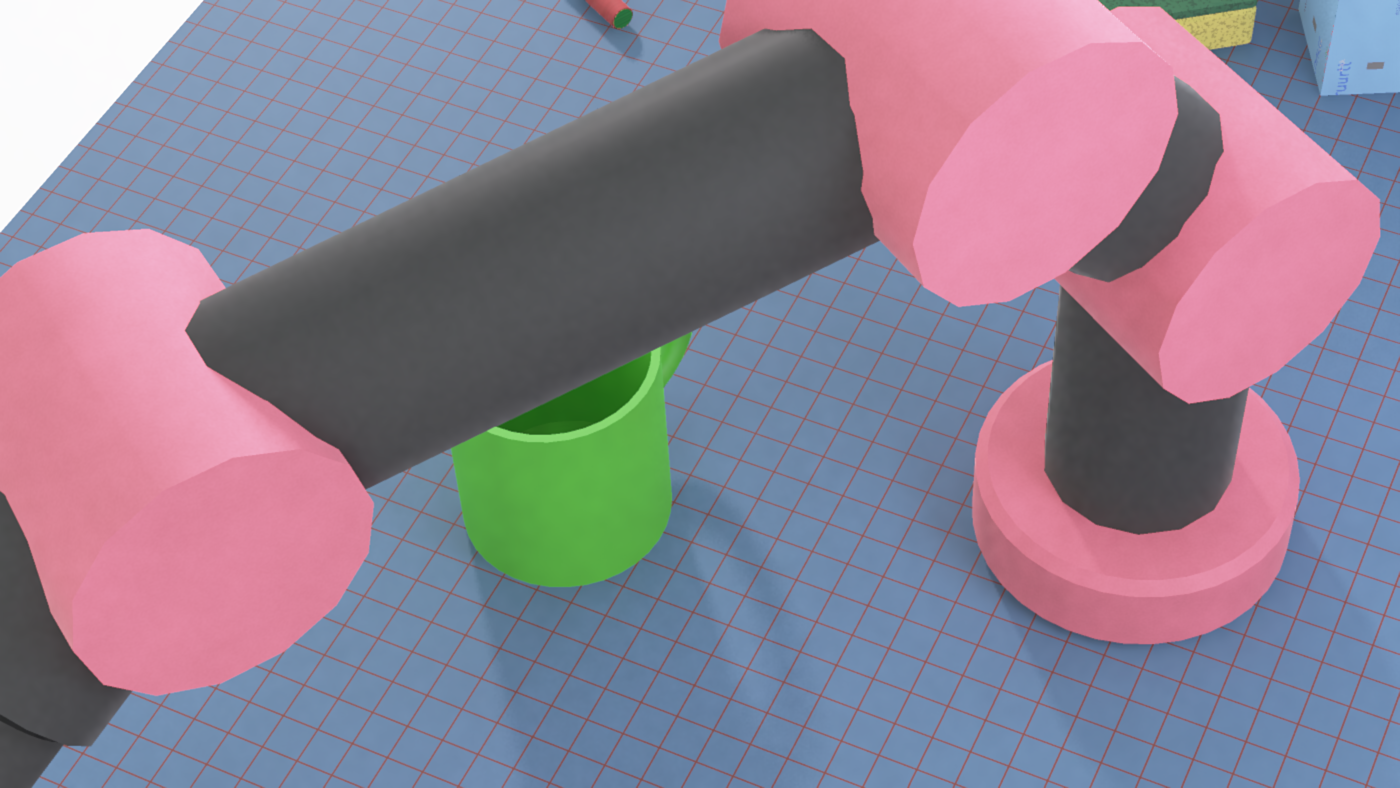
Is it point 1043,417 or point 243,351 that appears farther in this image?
point 1043,417

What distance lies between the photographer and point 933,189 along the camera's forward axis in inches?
25.24

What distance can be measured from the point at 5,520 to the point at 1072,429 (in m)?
0.353

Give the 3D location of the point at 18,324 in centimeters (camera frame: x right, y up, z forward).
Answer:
(-17.4, 1.8, 66.8)

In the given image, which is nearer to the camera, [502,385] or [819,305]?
[502,385]

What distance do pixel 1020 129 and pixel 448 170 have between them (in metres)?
0.438

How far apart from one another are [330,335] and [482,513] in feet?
0.803

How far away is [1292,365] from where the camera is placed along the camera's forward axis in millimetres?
961

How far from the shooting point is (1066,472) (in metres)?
0.868

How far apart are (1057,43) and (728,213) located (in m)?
0.092

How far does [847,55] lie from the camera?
660mm

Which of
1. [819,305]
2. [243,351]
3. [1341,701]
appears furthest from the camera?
[819,305]

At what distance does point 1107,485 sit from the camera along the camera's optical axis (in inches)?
33.70

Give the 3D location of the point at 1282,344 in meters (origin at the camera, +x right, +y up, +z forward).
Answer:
(0.177, 0.015, 0.794)

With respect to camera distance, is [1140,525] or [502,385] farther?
[1140,525]

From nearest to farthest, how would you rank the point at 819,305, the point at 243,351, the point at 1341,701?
the point at 243,351 < the point at 1341,701 < the point at 819,305

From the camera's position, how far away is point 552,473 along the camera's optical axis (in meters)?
0.860

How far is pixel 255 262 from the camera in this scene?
3.330 ft

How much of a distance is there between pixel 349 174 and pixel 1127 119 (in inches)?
17.79

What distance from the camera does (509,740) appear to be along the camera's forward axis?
2.852ft

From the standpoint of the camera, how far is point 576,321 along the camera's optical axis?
66.2 centimetres

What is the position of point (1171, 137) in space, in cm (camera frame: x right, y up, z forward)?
(13.1, 7.1, 72.6)
